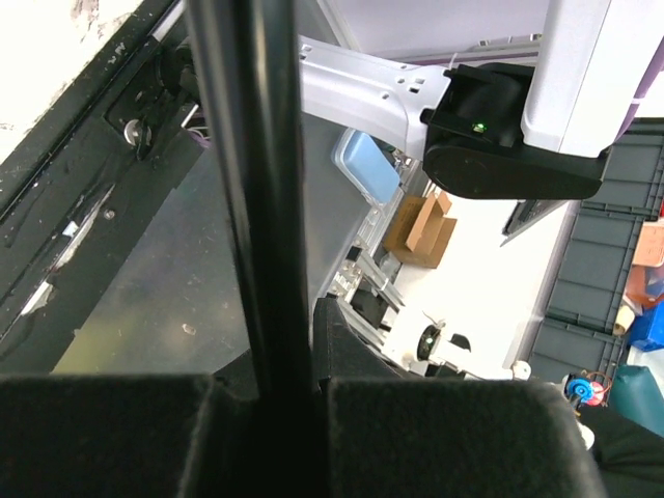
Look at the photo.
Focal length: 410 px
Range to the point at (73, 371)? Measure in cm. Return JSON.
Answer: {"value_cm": 46.4}
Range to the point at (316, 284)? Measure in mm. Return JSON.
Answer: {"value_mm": 778}
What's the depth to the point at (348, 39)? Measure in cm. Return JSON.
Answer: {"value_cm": 69.4}
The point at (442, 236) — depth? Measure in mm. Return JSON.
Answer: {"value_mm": 2515}
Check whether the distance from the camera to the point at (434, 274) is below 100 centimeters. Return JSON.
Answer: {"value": false}
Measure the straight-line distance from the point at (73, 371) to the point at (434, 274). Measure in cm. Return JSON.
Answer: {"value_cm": 219.7}
